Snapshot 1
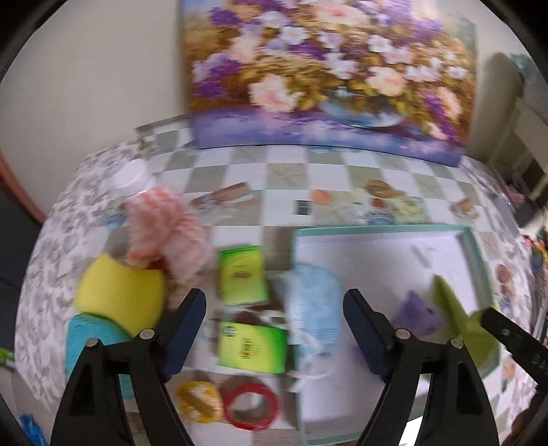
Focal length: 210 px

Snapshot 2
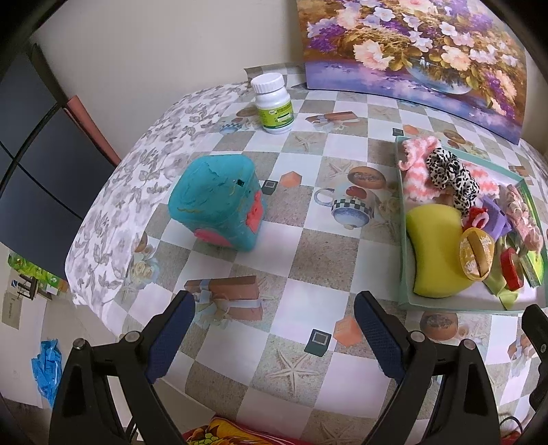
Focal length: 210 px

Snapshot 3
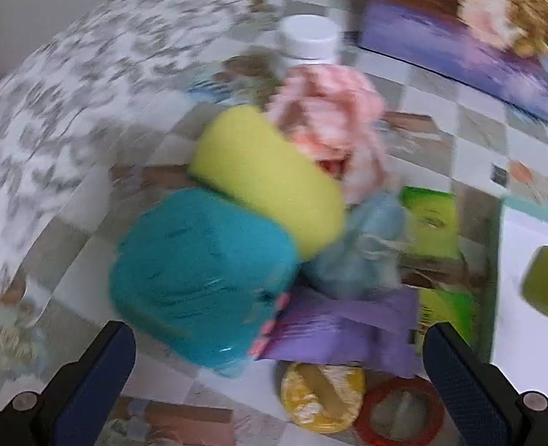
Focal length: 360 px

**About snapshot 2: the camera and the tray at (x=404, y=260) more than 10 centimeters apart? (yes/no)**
yes

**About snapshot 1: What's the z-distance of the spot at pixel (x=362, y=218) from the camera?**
I'd say 27.3 centimeters.

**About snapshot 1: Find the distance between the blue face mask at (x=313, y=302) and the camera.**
I'd say 18.4 centimeters.

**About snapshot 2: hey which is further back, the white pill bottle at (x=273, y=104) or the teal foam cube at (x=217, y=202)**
The more distant is the white pill bottle.

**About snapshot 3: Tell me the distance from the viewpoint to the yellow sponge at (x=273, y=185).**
The depth is 19.3 centimeters.

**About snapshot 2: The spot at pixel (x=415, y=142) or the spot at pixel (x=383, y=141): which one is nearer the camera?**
The spot at pixel (x=415, y=142) is the nearer one.

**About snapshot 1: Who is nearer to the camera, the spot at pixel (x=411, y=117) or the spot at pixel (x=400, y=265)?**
That would be the spot at pixel (x=400, y=265).

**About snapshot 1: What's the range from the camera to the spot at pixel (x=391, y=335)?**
It's roughly 6.9 centimeters from the lens.

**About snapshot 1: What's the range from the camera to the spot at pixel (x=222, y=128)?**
Close to 34.0 centimeters.

